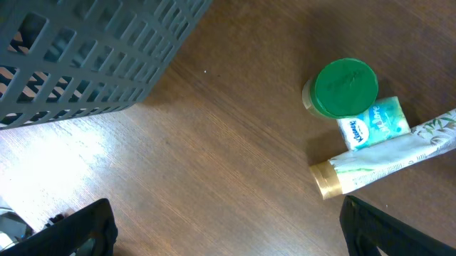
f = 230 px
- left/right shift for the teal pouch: 19 cm to the right
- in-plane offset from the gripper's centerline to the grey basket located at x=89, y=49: 11 cm to the left, 5 cm up
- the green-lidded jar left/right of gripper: right
